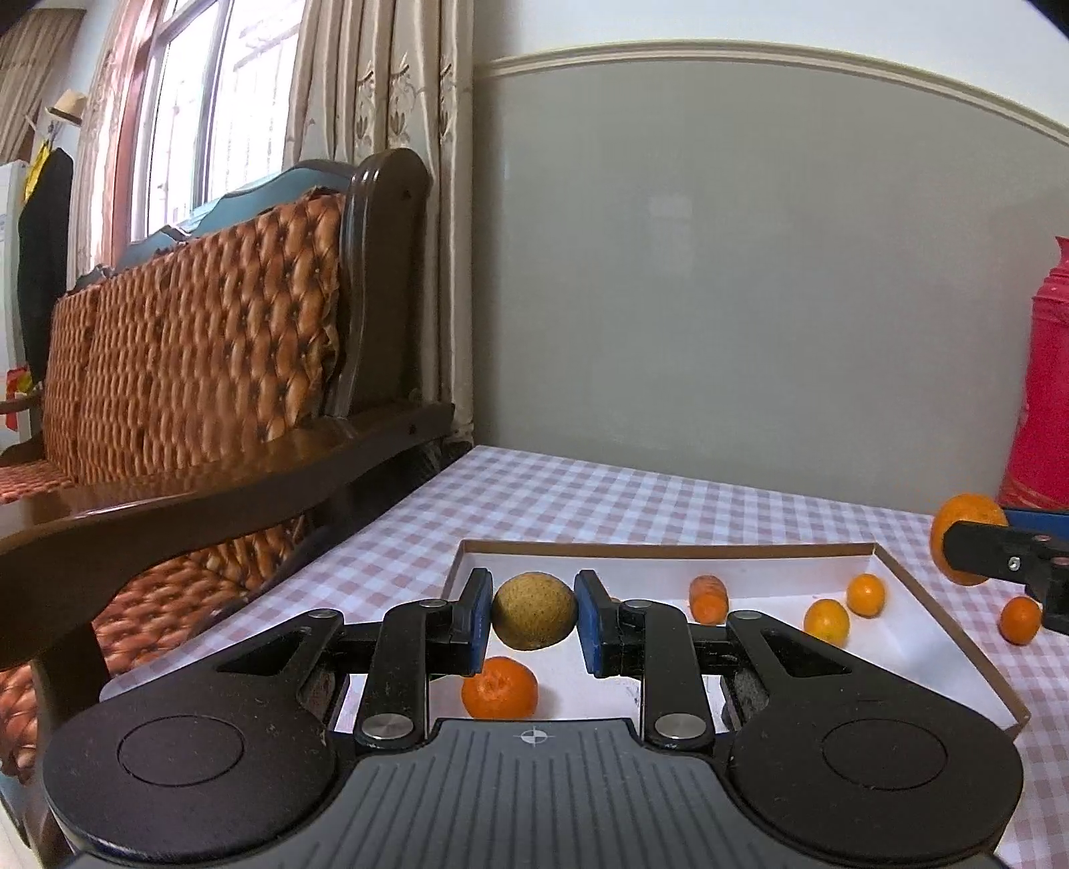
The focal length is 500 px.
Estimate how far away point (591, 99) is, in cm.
51.6
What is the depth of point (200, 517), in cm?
30.6
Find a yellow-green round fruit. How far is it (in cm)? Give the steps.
Location: (532, 613)
Edges: (534, 572), (534, 649)
Span in the image = 649 − 572 = 77 px
True span ≈ 2.2 cm
Depth = focal length × true span ÷ span in the image = 500 × 2.2 ÷ 77 = 14.3 cm
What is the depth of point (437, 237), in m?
0.601
